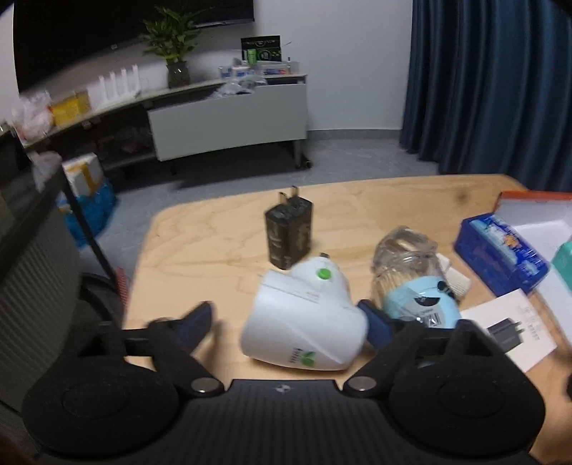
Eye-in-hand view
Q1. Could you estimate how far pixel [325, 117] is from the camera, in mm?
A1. 1514 mm.

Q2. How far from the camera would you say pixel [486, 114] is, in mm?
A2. 818 mm.

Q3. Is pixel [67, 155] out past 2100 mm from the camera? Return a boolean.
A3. False

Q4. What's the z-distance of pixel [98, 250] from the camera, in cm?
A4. 52 cm.

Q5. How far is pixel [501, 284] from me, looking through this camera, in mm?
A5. 149 mm.

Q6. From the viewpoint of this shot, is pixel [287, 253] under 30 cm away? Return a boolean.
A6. True

